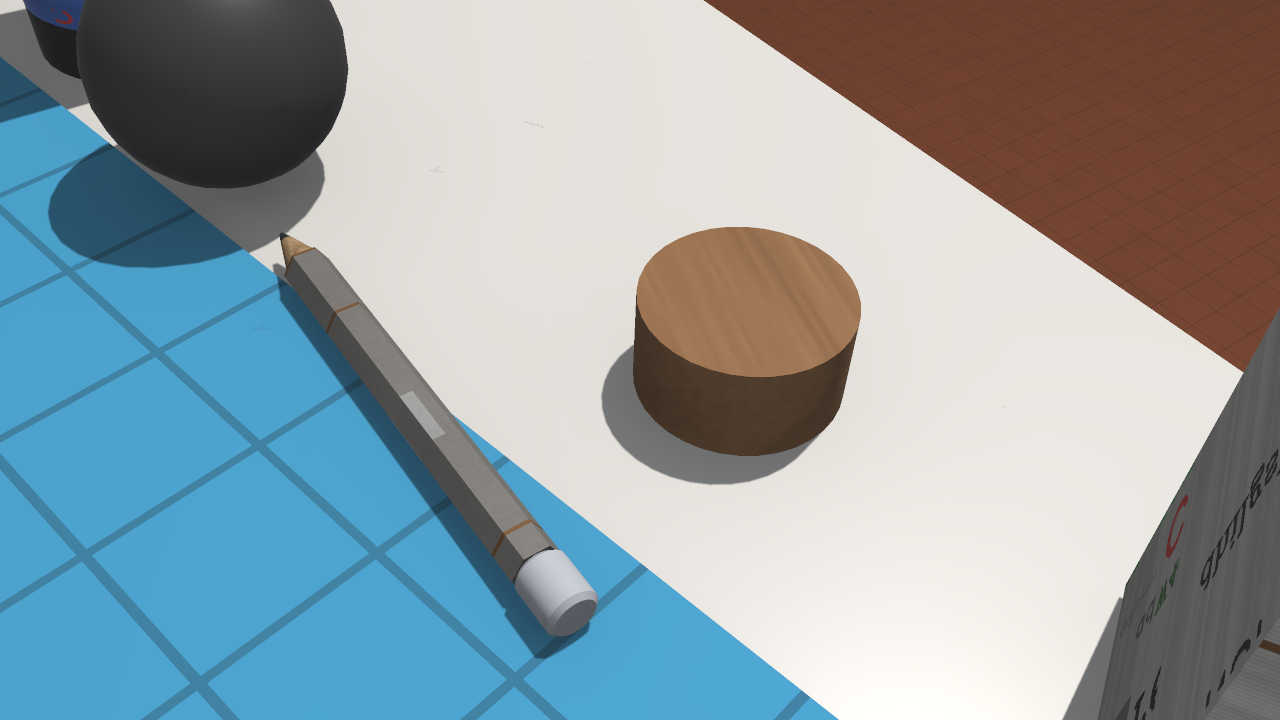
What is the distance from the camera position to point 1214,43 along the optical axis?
1.822 meters

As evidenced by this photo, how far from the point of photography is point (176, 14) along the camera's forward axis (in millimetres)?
238

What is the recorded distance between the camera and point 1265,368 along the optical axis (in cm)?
15.8

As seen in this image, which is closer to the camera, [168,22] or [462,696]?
[462,696]

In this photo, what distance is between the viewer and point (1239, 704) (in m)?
0.123

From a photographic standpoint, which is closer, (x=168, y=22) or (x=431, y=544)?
(x=431, y=544)

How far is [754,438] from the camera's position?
22.6 centimetres

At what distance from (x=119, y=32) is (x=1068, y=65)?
1729 millimetres

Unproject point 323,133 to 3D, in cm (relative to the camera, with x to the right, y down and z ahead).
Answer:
(-7.1, -5.1, 26.8)

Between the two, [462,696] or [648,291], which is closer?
[462,696]

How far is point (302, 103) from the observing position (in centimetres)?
25.4

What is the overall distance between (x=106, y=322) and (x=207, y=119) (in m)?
0.047

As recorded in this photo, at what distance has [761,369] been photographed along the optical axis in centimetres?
21.5

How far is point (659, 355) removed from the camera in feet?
0.727

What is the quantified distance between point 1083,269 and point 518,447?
13.7cm

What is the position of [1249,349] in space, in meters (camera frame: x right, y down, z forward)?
(0.682, -0.012, 1.338)

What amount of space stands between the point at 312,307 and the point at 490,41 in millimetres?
123

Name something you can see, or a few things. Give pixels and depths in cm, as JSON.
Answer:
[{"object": "cylinder", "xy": [743, 339], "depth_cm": 22.1}]
